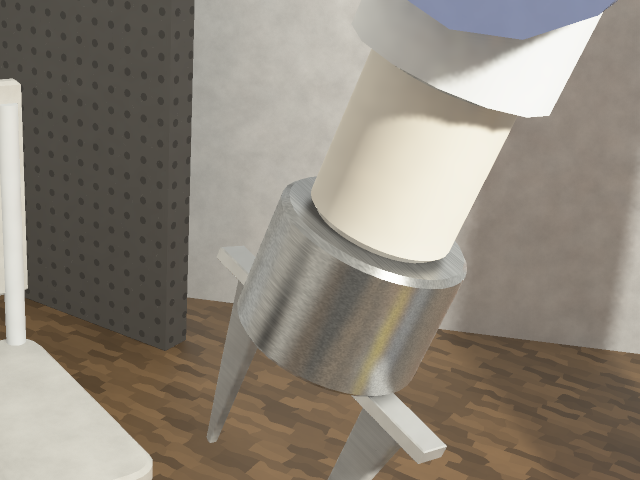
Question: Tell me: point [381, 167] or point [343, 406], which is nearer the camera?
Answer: Point [381, 167] is closest.

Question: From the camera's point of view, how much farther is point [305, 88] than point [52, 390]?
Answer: About 1.17 m further away.

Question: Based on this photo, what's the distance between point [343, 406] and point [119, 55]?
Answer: I'd say 0.94 m.

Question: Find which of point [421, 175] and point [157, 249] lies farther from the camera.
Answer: Point [157, 249] is deeper.

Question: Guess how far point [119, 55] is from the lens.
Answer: 2.36 m or so.

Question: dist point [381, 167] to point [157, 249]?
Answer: About 2.15 m apart.

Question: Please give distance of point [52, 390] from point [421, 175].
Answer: About 1.17 m, straight-line.

